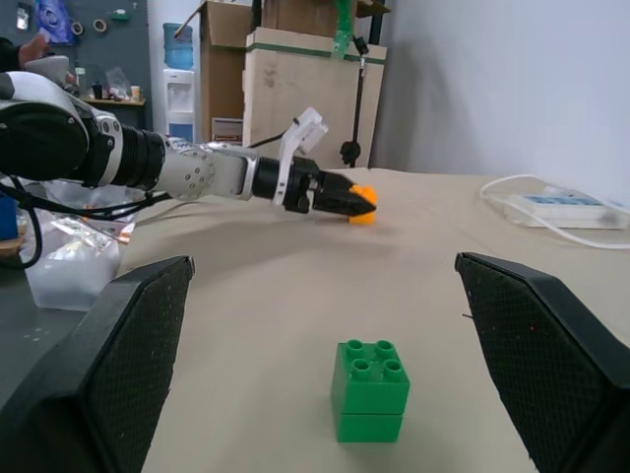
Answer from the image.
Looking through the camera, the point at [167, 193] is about 401 millimetres away.
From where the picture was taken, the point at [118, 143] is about 332 millimetres away.
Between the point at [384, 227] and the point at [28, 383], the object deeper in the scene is the point at [384, 227].
